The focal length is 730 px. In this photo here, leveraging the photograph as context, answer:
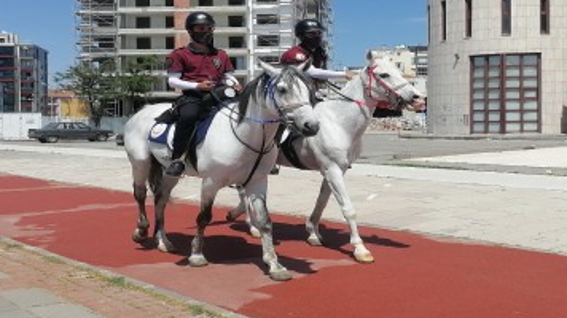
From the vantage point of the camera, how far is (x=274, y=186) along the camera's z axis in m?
15.7

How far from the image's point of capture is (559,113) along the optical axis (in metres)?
45.2

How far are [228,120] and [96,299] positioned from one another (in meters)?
2.08

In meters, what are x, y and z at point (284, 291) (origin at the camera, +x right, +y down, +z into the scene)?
(0.01, 1.17, 6.53)

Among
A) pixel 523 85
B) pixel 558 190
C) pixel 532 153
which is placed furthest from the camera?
pixel 523 85

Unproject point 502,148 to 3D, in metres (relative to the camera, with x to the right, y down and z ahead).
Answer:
(8.81, -0.40, 28.70)

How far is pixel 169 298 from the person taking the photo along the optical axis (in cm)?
630

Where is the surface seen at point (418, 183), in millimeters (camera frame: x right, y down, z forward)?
(2885, 531, 15461)

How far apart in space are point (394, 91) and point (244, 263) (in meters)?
2.45

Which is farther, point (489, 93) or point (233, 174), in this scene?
point (489, 93)

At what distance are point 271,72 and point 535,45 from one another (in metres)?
42.0

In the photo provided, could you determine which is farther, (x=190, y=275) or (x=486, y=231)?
(x=486, y=231)

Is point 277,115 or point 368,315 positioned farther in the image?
point 277,115

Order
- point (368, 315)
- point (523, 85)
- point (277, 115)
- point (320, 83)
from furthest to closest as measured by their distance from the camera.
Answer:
point (523, 85), point (320, 83), point (277, 115), point (368, 315)

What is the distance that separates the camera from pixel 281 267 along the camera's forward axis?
23.1 feet

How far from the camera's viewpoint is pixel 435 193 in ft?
45.0

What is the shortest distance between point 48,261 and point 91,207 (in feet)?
16.5

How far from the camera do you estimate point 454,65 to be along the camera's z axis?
47.7m

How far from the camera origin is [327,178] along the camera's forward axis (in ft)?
26.5

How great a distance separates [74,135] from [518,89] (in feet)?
102

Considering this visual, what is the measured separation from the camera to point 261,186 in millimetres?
7215

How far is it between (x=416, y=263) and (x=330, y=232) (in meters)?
2.29

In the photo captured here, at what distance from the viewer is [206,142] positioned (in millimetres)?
7241
